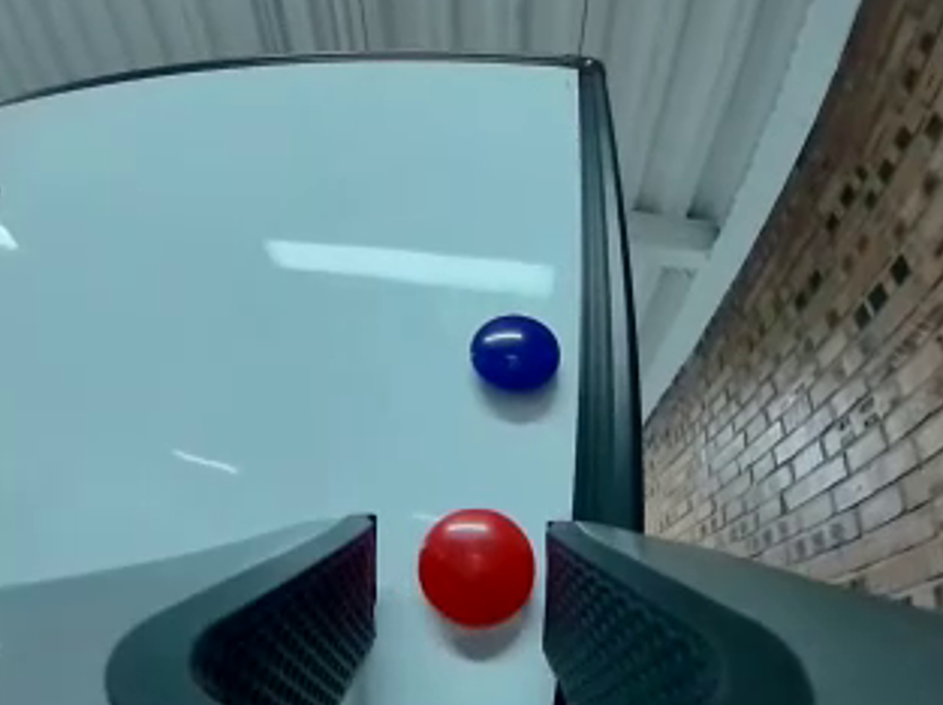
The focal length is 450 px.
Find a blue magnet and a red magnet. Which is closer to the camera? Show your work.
Blue magnet: at (516, 354), depth ≈ 14.3 cm
Red magnet: at (474, 567), depth ≈ 9.8 cm
Comparison: 9.8 < 14.3
Closer: red magnet
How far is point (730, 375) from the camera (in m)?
1.29
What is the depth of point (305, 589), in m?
0.07
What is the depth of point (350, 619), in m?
0.09
